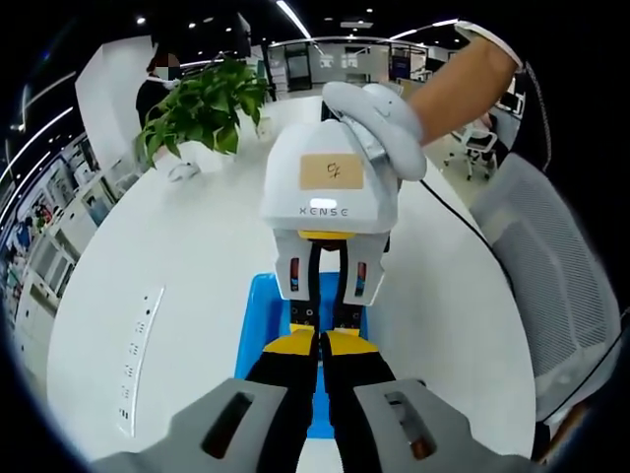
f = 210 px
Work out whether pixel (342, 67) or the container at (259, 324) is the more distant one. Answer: pixel (342, 67)
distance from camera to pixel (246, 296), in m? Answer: approx. 0.267 m
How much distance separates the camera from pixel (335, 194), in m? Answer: approx. 0.078 m
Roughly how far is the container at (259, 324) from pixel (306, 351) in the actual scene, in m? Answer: approx. 0.149 m
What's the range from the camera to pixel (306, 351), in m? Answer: approx. 0.084 m
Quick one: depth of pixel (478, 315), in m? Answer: approx. 0.205 m
